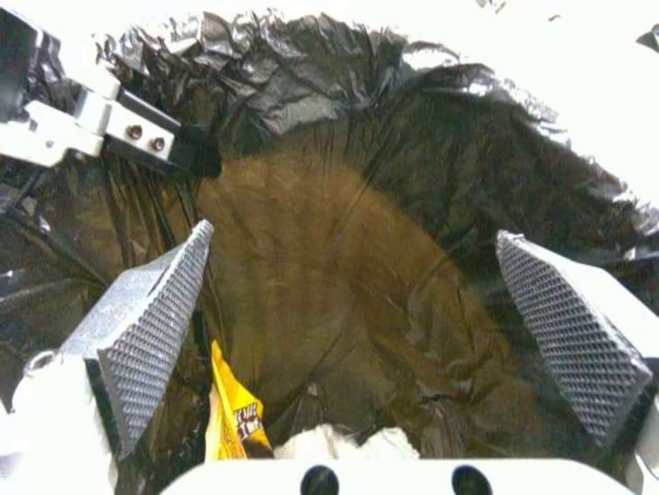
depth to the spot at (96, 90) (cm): 13.5
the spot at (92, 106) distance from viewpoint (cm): 13.6
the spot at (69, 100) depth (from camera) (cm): 13.5
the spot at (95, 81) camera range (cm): 13.3
